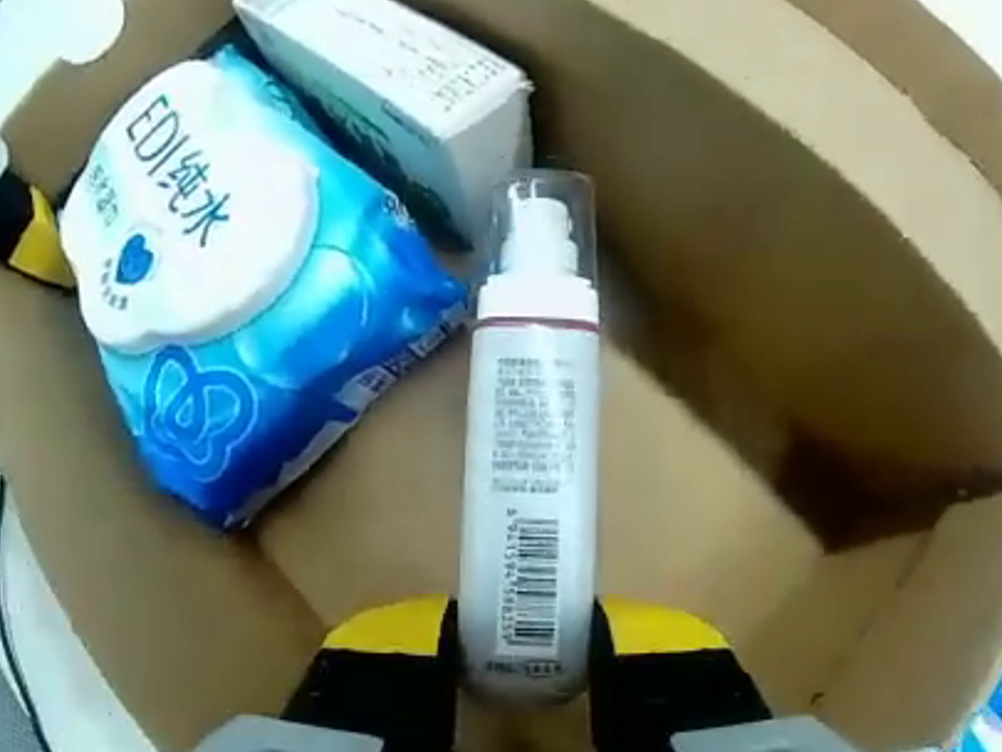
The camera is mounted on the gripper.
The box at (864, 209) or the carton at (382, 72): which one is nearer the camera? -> The box
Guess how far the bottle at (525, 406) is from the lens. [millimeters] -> 103 mm
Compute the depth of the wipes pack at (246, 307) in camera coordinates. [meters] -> 0.103 m
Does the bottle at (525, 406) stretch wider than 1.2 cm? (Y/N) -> Y
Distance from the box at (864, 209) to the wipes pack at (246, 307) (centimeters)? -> 12.2 cm
